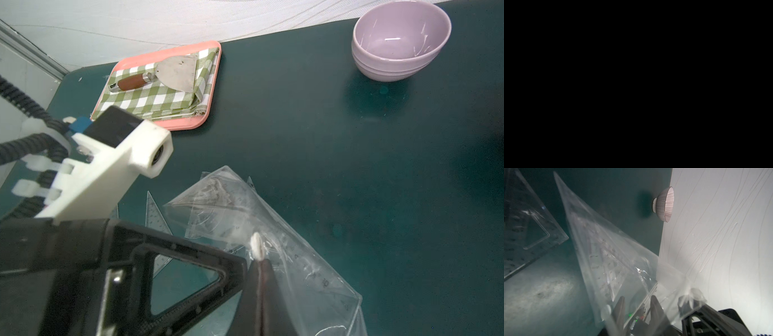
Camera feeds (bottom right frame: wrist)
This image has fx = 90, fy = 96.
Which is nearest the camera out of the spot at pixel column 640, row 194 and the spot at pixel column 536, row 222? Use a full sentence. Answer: Of the spot at pixel column 640, row 194 and the spot at pixel column 536, row 222, the one in front from the camera's view is the spot at pixel column 536, row 222.
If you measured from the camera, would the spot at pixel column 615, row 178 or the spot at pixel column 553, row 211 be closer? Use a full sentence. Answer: Between the spot at pixel column 615, row 178 and the spot at pixel column 553, row 211, the one closer to the camera is the spot at pixel column 553, row 211.
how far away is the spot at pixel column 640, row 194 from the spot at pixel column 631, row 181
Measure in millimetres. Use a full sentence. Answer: The Euclidean distance from the spot at pixel column 631, row 181 to the spot at pixel column 640, row 194 measures 49 mm.
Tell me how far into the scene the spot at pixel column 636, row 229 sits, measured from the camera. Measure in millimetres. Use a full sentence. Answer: In camera coordinates, the spot at pixel column 636, row 229 has a depth of 294 mm.
